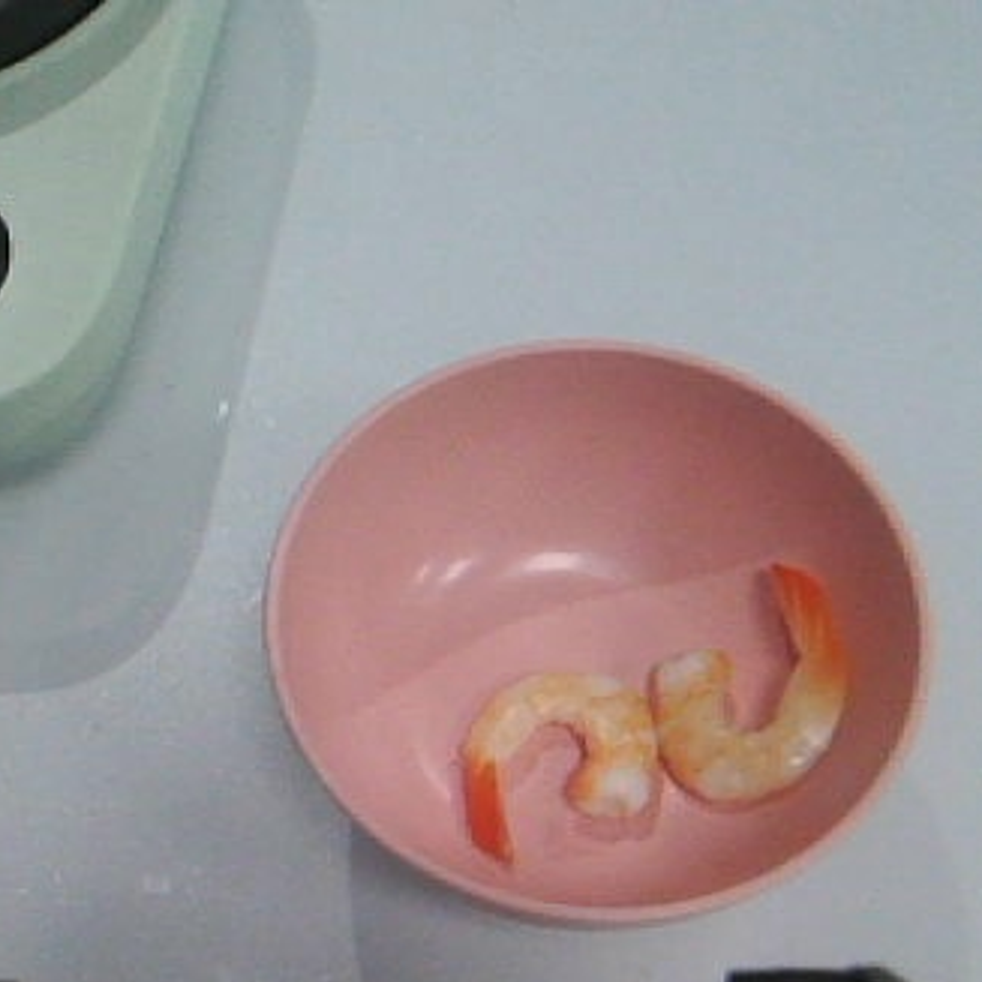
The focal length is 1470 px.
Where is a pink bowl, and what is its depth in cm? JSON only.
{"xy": [554, 509], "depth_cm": 36.2}
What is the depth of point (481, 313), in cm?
41.3
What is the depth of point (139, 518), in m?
0.39
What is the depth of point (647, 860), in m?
0.33
